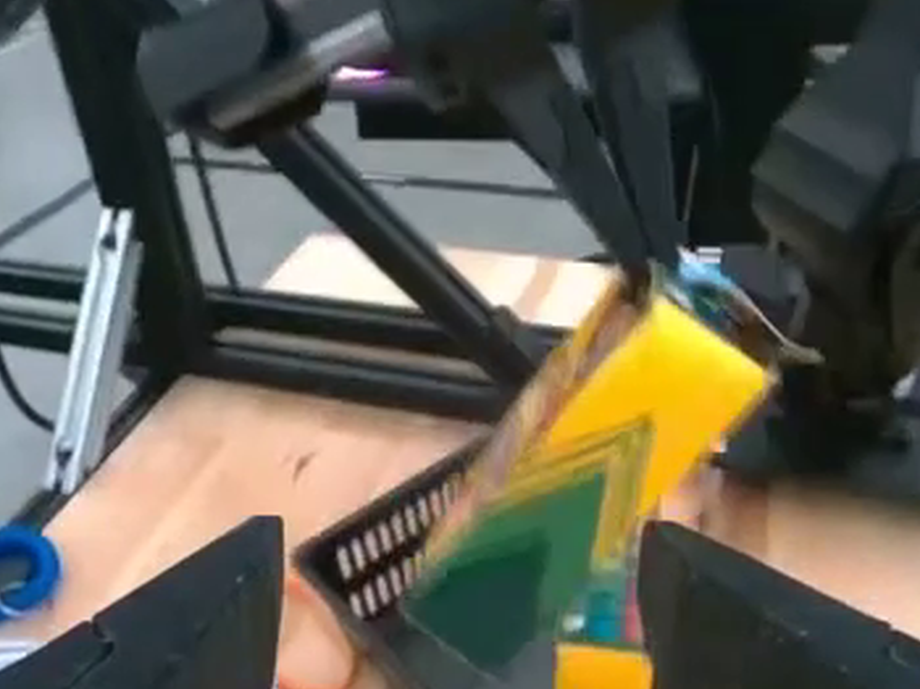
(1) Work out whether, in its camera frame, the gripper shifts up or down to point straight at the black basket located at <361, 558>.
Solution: Down
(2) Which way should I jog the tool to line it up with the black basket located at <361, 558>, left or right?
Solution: Left
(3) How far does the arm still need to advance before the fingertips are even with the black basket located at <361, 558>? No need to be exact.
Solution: Roughly 204 millimetres
